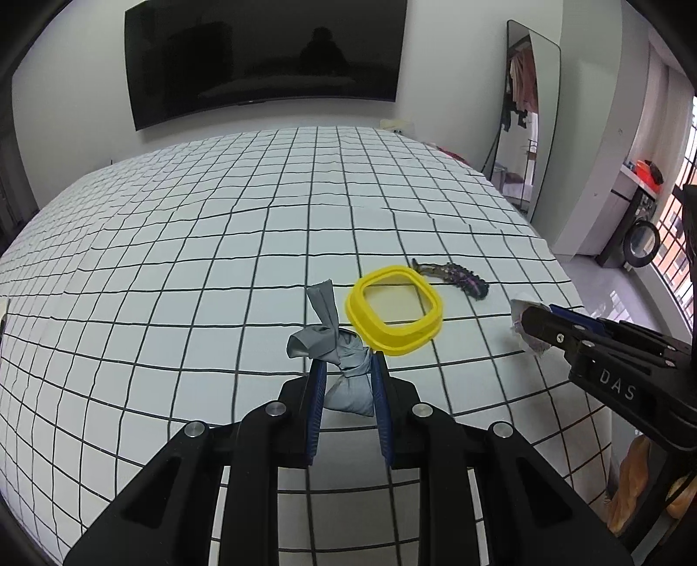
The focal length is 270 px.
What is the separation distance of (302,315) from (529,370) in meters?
0.187

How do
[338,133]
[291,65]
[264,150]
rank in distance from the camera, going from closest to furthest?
1. [264,150]
2. [338,133]
3. [291,65]

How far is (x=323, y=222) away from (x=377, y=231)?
0.190 ft

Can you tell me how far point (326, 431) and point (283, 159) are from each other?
408mm

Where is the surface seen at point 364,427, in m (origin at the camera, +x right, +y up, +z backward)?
(0.009, -0.082, -0.146)

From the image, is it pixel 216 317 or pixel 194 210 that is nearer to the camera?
pixel 216 317

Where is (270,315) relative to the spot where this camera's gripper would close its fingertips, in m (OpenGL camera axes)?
(-0.060, 0.016, -0.065)

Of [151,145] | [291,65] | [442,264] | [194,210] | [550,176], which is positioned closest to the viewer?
[442,264]

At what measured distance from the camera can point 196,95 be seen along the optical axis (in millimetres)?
876

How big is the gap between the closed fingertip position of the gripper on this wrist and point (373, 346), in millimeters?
55

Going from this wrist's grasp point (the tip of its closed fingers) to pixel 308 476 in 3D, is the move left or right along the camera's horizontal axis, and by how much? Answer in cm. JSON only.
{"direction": "left", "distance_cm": 2.3}

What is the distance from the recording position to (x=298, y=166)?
37.9 centimetres

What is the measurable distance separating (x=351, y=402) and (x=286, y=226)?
0.673 ft

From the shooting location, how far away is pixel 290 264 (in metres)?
0.233

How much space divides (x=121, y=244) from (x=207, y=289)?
0.181 meters

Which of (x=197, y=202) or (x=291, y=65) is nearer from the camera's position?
(x=197, y=202)

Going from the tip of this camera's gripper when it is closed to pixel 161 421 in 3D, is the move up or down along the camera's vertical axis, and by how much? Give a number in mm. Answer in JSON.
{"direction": "down", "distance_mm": 52}

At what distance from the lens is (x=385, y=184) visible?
349 millimetres

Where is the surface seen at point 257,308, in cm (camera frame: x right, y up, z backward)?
(-7.1, -1.4, -19.9)

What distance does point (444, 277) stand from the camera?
231mm

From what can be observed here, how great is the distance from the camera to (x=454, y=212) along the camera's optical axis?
315mm

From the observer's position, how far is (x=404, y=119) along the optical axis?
3.848 feet

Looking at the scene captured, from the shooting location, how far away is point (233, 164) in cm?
38.8

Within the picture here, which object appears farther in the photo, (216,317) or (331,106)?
(331,106)

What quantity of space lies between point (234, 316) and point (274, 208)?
15.1cm

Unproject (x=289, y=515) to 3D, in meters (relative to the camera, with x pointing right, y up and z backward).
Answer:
(-0.033, -0.124, -0.106)

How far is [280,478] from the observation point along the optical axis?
0.121 metres
